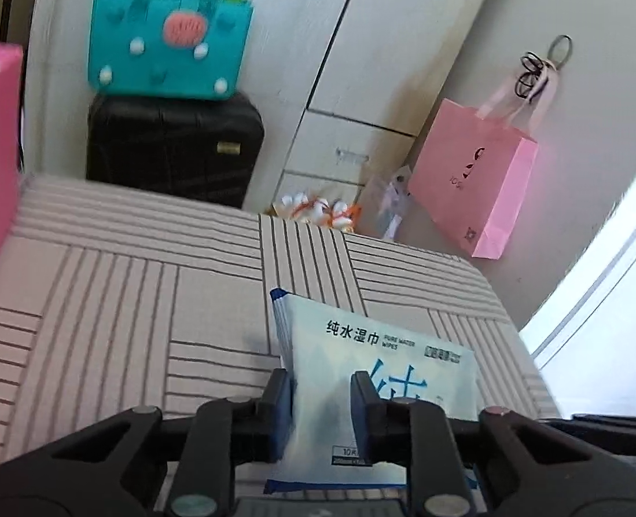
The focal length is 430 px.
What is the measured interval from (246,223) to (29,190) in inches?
6.62

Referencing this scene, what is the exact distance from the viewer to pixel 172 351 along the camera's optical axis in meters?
0.21

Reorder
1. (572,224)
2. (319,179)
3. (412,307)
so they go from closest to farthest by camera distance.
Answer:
(412,307) → (572,224) → (319,179)

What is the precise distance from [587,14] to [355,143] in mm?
702

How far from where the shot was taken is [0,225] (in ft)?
0.67

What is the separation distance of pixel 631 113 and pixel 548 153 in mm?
203

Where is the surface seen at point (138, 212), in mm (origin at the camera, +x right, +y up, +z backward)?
(-126, 34, -285)

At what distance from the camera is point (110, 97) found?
72.0 centimetres

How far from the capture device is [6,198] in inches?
8.24

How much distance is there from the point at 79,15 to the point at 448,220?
3.060ft

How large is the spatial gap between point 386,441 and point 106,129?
0.80m

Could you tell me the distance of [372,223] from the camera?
1.22 m

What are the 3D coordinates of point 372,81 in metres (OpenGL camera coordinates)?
(0.140, 0.457, -1.044)

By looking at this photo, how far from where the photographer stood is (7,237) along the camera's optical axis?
8.63 inches

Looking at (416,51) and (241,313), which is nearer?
(241,313)

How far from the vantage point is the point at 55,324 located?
0.19 metres

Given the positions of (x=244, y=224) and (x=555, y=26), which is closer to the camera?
(x=244, y=224)

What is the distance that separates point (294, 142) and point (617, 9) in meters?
0.85

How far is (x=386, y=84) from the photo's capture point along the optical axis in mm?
1059

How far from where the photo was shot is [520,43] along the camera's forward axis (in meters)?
0.85

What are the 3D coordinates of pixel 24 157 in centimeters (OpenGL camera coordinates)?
(-74.6, 26.8, -89.7)

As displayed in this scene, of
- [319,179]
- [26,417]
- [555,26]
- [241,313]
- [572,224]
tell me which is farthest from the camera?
[319,179]

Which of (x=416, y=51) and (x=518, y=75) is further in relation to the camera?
(x=416, y=51)
